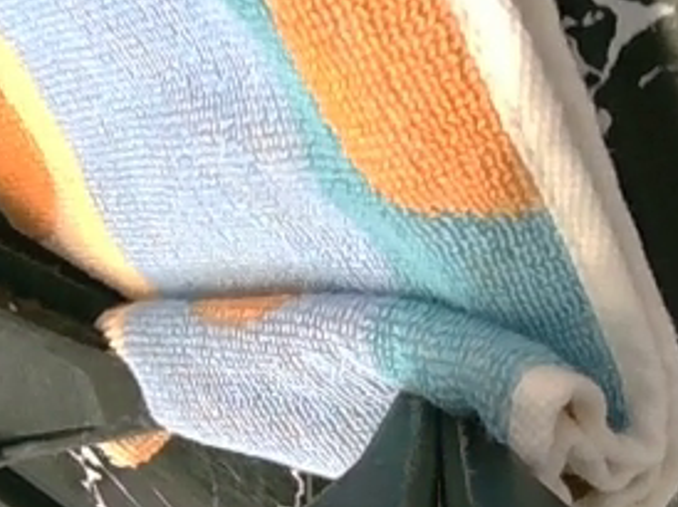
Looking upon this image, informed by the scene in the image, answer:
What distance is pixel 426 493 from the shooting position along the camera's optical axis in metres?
0.099

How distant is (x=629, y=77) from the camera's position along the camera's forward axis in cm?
10.8

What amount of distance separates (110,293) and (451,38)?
4.22 inches

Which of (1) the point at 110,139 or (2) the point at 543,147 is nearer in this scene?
(2) the point at 543,147

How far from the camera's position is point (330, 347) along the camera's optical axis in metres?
0.137

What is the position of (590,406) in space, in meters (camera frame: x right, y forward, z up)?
(0.030, 0.113, -0.018)

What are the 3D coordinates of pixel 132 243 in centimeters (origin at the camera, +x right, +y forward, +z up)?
(-3.5, 17.0, 0.2)

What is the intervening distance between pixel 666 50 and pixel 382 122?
0.033 metres

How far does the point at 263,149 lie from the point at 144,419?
7.0 cm

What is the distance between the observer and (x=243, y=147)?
0.134 m

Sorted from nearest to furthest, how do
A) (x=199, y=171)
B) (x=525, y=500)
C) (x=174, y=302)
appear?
(x=525, y=500), (x=199, y=171), (x=174, y=302)

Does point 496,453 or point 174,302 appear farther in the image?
point 174,302

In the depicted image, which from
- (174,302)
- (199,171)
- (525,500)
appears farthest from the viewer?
(174,302)

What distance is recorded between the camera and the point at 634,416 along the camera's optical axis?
11.6cm

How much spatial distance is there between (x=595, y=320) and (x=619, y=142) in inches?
0.85

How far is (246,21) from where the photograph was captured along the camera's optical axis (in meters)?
0.118

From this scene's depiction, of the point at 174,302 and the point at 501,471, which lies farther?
the point at 174,302

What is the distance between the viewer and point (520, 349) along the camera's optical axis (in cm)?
11.5

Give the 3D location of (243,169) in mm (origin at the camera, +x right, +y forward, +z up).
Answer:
(-13, 137, 12)

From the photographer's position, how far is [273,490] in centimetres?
22.2

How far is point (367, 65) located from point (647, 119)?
0.033 meters

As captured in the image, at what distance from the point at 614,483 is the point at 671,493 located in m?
0.013

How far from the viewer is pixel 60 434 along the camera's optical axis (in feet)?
0.594
